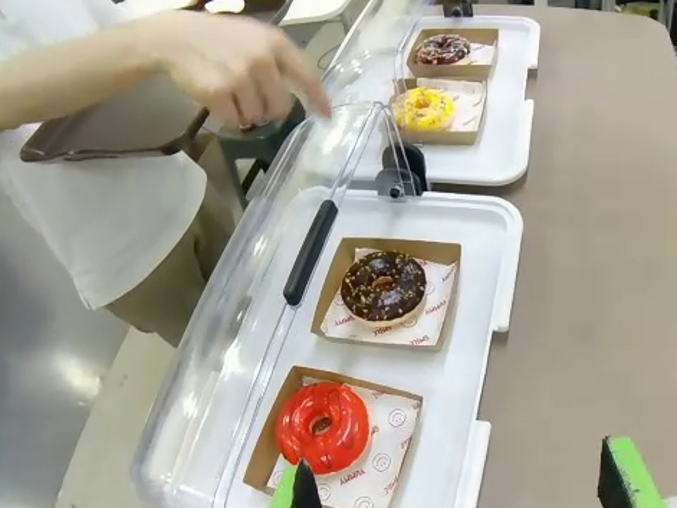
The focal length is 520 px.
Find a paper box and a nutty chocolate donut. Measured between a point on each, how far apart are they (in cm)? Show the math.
Paper box: pixel (427, 334), depth ≈ 54.8 cm
Nutty chocolate donut: pixel (381, 288), depth ≈ 55.0 cm
Offset in the image plane ≈ 6.9 cm
Depth offset = 55.0 - 54.8 = 0.2 cm
Straight-line distance = sqrt(offset in the image plane^2 + depth offset^2) = sqrt(6.9^2 + 0.2^2) = 6.9 cm
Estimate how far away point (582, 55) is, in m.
0.804
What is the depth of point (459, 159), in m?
0.673
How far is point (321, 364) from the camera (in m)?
0.543
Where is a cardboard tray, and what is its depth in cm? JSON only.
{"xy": [475, 72], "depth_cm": 76.6}
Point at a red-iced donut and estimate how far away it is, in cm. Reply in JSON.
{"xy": [321, 428], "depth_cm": 48.1}
